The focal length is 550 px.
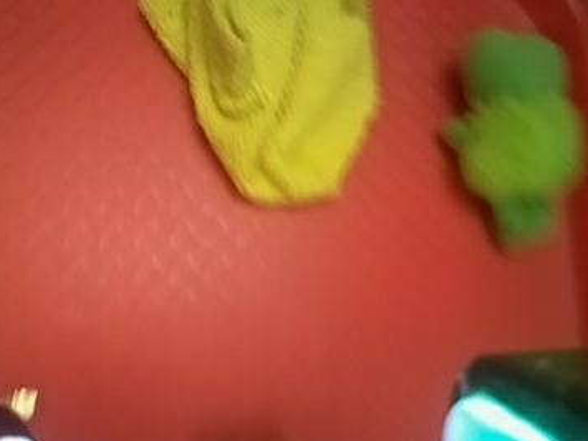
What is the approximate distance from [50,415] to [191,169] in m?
0.093

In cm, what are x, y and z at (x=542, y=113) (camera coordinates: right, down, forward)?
(8.6, -3.7, 19.3)

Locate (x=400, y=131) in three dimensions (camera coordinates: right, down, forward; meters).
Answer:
(0.040, -0.033, 0.210)

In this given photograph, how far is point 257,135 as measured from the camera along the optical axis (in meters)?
0.188

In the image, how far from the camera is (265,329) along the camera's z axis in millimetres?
187

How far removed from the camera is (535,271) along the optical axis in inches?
8.47

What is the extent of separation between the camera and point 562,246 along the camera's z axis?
0.219 metres

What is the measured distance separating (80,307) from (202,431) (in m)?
0.058

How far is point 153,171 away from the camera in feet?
0.608

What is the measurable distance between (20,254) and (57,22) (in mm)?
82

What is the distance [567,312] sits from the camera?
21.6 centimetres

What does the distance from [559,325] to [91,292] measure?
17.5 cm

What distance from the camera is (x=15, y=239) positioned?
0.171 metres

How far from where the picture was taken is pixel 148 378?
0.176m

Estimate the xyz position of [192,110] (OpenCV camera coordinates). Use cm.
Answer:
(-3.5, -3.9, 19.2)

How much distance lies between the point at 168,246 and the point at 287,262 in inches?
1.64

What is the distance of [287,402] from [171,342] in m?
0.045

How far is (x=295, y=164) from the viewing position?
190 mm
